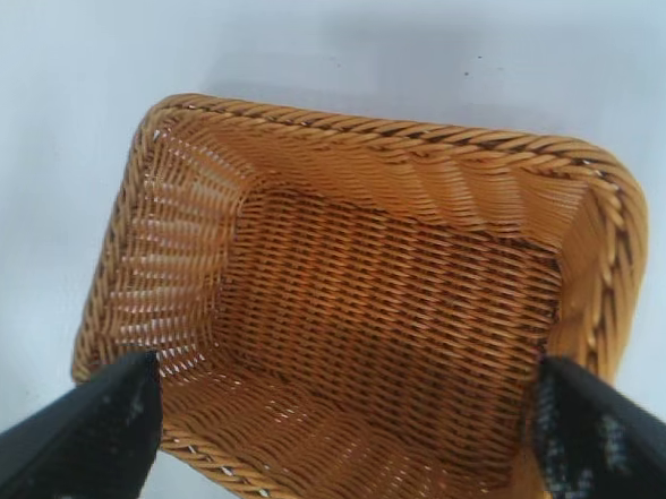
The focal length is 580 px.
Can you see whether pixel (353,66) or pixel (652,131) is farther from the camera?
pixel (353,66)
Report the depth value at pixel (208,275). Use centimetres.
~40.0 cm
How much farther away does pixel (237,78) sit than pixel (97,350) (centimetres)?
~8.3 cm
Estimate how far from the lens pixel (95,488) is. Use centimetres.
~9.5 cm
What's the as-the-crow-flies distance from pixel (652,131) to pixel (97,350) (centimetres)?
~32.3 cm
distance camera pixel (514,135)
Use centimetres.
~23.7 cm
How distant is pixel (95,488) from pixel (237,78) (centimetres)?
~37.5 cm
